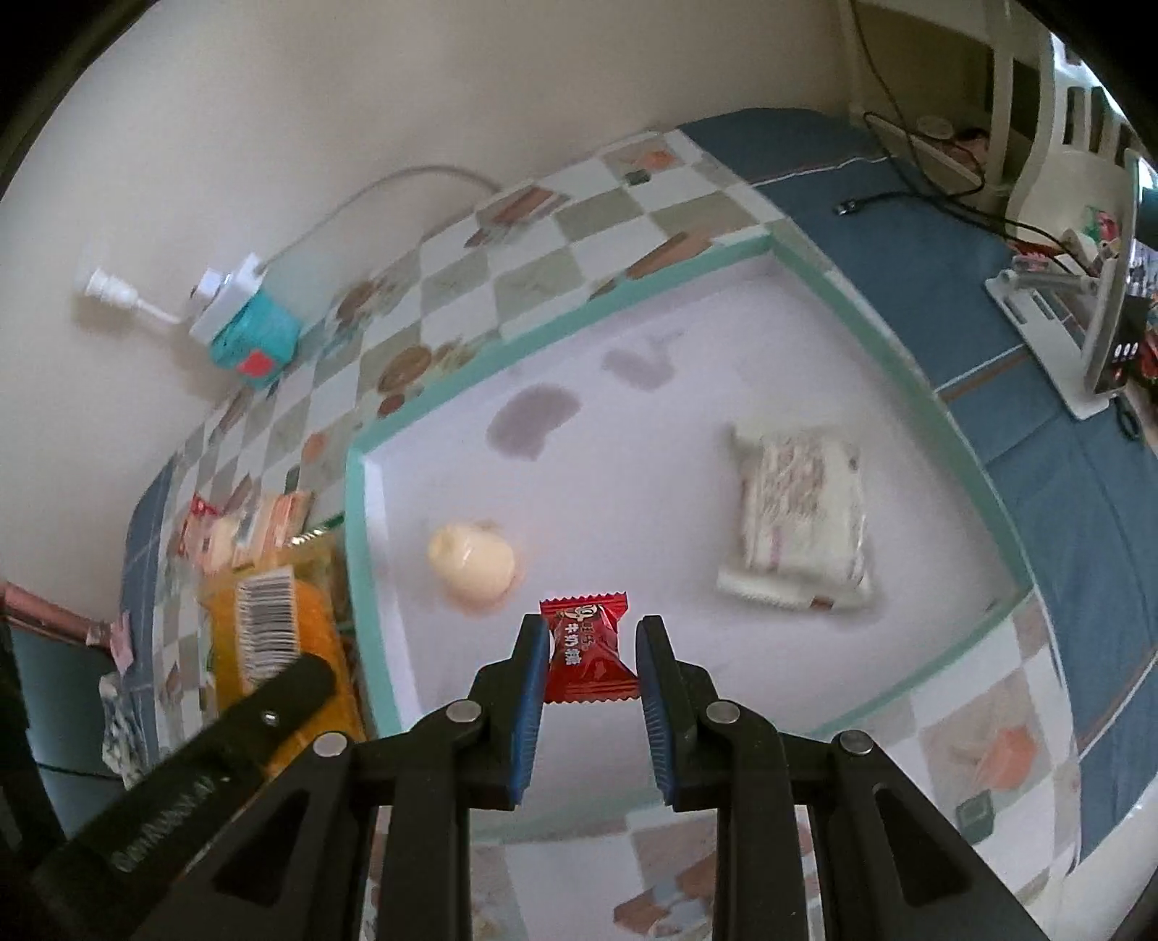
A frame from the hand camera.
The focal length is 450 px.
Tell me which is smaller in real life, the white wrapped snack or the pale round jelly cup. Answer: The pale round jelly cup.
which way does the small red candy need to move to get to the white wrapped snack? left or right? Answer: Right.
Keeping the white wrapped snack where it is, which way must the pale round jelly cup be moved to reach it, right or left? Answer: Right.
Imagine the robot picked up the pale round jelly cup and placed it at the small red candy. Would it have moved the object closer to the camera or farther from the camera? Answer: Closer.
